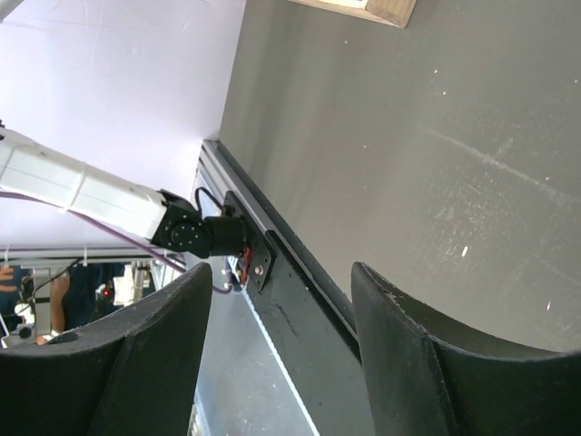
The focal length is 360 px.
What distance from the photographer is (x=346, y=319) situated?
39.0 cm

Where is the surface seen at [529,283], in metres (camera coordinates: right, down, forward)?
(0.150, 0.039, 0.221)

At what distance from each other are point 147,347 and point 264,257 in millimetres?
425

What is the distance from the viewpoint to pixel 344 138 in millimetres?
376

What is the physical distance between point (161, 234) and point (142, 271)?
3.276 feet

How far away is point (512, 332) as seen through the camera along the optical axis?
0.229m

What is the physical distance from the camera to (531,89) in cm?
22.1

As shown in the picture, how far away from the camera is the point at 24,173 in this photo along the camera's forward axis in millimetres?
384

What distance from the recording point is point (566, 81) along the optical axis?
20.5 centimetres

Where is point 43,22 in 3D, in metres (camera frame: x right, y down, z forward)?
(-0.398, -0.319, 0.566)

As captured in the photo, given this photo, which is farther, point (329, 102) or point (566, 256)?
point (329, 102)

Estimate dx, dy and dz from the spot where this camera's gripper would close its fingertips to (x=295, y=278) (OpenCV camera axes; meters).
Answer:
(0.010, 0.053, 0.304)

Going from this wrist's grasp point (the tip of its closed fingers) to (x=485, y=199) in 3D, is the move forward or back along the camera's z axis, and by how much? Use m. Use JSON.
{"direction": "forward", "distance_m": 0.097}

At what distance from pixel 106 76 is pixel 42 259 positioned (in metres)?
0.434

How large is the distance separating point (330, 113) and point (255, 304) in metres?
0.301

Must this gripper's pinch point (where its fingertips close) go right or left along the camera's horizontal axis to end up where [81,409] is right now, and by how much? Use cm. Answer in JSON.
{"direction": "left", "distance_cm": 3.0}

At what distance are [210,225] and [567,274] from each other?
427 millimetres

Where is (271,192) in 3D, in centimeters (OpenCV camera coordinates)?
(-2.7, -4.2, 51.3)

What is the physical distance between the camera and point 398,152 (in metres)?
0.314

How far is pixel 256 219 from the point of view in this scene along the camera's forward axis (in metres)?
0.536

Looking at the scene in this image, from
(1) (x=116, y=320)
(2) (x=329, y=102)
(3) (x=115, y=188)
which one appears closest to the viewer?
(1) (x=116, y=320)

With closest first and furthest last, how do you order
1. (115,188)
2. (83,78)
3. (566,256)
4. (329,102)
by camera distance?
(566,256)
(329,102)
(115,188)
(83,78)

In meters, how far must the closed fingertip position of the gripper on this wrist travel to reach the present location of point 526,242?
0.170

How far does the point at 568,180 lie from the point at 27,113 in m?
0.773

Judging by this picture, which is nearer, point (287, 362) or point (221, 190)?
point (287, 362)

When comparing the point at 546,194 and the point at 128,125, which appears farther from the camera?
the point at 128,125

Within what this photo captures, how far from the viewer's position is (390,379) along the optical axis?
0.307ft
